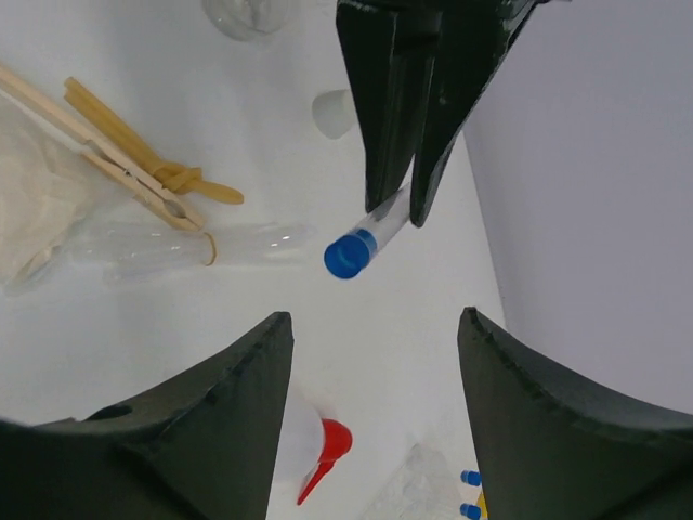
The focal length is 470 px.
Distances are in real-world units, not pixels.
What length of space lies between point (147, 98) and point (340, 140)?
191mm

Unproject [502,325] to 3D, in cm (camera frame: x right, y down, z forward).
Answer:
(22.7, 9.5, 66.2)

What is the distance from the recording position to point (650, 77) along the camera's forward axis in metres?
0.49

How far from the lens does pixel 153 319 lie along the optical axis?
0.34 m

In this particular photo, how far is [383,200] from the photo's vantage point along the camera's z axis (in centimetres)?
18.7

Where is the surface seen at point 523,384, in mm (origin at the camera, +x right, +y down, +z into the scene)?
(33, 23, 85)

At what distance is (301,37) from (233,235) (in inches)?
8.70

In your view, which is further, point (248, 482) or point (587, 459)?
point (248, 482)

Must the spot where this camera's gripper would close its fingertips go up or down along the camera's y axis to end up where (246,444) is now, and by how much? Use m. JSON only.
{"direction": "down", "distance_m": 0.019}

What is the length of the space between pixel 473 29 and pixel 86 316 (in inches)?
11.21

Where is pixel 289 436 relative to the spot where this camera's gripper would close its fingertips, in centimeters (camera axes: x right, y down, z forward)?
(-4.9, 10.7, 18.8)

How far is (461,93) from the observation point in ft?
0.49

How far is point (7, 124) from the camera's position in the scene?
0.28 meters

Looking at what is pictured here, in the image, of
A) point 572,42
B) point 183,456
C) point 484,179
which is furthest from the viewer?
point 484,179

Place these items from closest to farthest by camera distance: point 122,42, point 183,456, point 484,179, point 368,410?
point 183,456, point 122,42, point 368,410, point 484,179

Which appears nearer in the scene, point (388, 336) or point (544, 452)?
point (544, 452)

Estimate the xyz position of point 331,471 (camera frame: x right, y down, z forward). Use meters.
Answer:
(-0.013, 0.191, 0.421)

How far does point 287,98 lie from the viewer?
443mm

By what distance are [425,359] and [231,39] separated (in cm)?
37.7

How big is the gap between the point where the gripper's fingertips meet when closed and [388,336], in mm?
352

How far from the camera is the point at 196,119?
1.241 ft

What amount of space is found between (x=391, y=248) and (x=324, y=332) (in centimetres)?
13.2

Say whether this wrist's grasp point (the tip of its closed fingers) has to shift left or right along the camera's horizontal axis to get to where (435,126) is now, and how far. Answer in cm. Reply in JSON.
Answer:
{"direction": "right", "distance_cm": 2.2}

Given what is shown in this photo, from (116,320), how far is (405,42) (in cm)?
26.3

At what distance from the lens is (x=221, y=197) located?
34.7cm

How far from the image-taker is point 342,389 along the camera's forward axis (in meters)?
0.44

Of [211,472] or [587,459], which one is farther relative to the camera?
[211,472]
